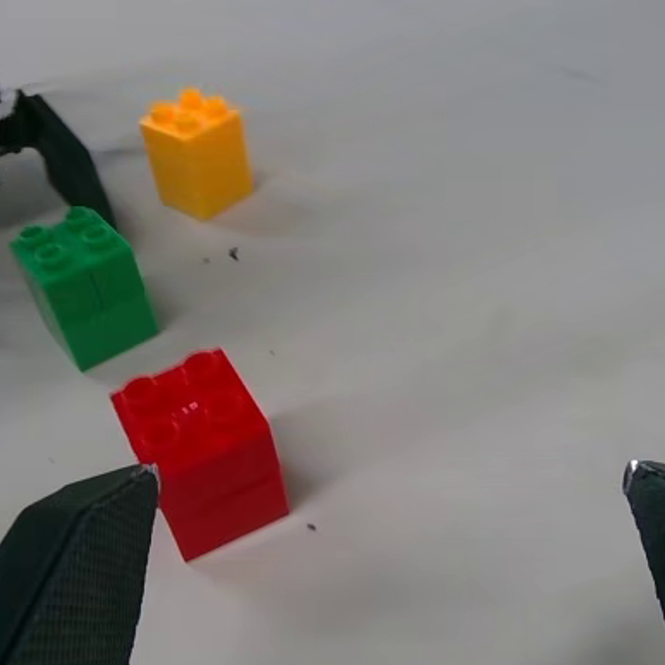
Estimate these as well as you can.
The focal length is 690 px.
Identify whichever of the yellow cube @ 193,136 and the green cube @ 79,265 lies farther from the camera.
yellow cube
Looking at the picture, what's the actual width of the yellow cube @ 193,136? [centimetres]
4.0
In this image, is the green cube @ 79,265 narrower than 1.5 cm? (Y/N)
N.
